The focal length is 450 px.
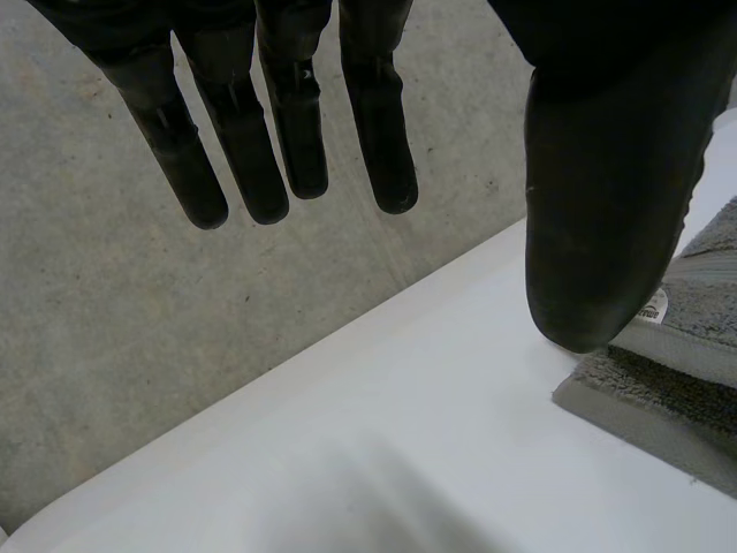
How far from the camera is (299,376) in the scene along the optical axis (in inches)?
21.16

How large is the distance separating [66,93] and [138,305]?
26.2 cm

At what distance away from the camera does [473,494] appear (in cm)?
24.2

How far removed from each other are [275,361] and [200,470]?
20.2 cm

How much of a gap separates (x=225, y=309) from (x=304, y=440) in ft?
0.867

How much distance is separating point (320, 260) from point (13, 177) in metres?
0.371

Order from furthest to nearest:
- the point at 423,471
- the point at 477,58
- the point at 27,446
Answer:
the point at 477,58
the point at 27,446
the point at 423,471

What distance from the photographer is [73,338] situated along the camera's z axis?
1.753ft

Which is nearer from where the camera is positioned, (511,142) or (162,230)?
(162,230)

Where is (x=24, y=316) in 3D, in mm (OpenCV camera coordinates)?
(-398, 41, 517)

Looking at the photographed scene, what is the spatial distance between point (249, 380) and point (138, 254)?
0.214 m

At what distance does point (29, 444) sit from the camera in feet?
1.711

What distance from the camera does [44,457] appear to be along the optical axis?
1.729 feet

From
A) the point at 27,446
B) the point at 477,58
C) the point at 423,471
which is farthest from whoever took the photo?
the point at 477,58

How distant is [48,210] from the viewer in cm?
52.3

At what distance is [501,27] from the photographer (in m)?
0.733

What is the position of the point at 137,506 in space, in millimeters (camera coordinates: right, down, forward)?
(-220, 214, 424)

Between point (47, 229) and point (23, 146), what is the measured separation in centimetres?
9.7

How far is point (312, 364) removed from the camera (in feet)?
1.819

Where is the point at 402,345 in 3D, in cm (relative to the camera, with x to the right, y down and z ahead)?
(3.5, 6.9, 48.3)

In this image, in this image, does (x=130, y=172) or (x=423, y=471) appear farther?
(x=130, y=172)

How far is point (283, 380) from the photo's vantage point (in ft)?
1.806

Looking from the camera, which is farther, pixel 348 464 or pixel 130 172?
pixel 130 172
